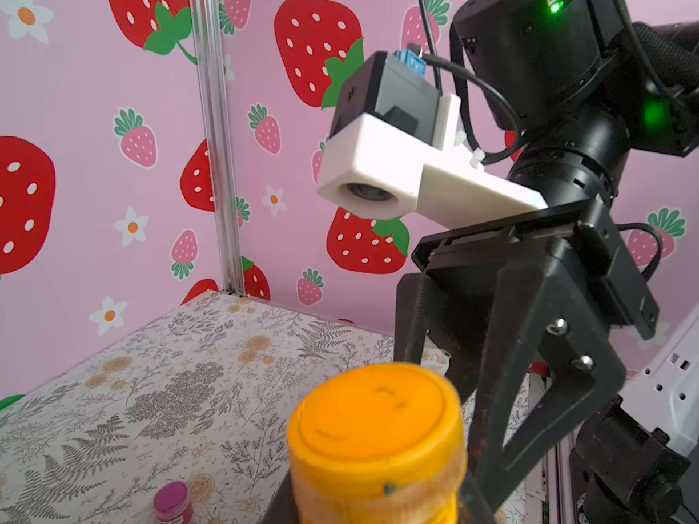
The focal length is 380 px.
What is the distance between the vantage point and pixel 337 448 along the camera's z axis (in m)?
0.065

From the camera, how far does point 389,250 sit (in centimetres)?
72.6

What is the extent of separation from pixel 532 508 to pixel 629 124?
0.411 meters

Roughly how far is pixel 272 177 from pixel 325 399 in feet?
2.478

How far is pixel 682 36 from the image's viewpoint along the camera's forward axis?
0.199 meters

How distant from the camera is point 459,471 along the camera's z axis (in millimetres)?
67

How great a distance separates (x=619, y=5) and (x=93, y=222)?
0.723m

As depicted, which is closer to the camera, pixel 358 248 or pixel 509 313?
pixel 509 313

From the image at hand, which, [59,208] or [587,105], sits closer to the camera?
[587,105]

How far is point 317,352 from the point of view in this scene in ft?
2.254

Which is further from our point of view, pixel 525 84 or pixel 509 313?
pixel 525 84

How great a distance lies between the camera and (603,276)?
0.130 meters

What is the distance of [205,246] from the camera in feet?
2.838

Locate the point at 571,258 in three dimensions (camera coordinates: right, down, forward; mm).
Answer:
(83, -1, 134)

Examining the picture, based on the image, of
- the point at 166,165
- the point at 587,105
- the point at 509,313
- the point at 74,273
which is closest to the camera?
the point at 509,313

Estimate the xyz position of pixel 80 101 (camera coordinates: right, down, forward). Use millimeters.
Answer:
(-386, -220, 608)

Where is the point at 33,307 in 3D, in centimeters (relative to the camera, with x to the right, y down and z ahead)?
(-44.8, 6.0, 61.4)

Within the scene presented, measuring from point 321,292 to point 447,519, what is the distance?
77.6 centimetres

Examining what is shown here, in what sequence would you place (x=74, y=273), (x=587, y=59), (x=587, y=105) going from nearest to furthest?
(x=587, y=59)
(x=587, y=105)
(x=74, y=273)

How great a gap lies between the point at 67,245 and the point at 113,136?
0.570 feet

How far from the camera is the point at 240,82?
0.756 m

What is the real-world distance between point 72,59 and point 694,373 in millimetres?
841

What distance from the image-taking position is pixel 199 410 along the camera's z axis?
1.913 feet
